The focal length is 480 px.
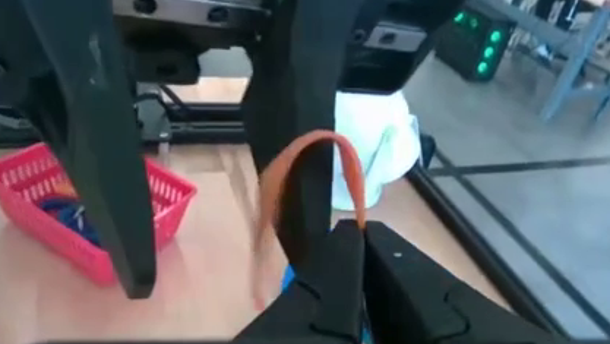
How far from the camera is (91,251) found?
37.4 cm

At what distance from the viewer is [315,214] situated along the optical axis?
10.6 centimetres

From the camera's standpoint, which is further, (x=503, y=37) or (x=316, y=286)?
(x=503, y=37)

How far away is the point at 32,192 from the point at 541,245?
198.7 cm

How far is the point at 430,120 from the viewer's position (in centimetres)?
273.1

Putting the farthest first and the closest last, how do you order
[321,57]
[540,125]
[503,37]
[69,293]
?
[503,37] → [540,125] → [69,293] → [321,57]

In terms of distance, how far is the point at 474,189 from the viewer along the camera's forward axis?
7.265 feet

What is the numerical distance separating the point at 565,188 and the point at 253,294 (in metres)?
2.42

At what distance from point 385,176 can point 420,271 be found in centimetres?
46.2

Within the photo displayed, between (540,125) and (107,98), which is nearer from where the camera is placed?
(107,98)

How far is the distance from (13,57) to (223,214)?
0.40m

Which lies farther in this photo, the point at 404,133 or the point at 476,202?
the point at 476,202

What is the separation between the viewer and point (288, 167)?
11.0 centimetres

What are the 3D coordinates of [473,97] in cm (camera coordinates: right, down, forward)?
(114.6, -50.7, 317.0)

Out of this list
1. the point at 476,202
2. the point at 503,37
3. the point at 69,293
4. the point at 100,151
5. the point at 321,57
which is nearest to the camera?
the point at 100,151

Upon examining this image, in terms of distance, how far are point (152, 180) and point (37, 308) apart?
0.14 m

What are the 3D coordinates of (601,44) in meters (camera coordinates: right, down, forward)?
(2.295, -0.982, 3.536)

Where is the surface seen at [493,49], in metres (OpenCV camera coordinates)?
(1.362, -0.885, 3.342)

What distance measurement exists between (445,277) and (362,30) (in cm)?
9.1

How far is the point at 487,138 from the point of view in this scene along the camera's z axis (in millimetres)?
2697

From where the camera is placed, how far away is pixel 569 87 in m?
3.06

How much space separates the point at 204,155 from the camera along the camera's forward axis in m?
0.59

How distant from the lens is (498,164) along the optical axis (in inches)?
96.61
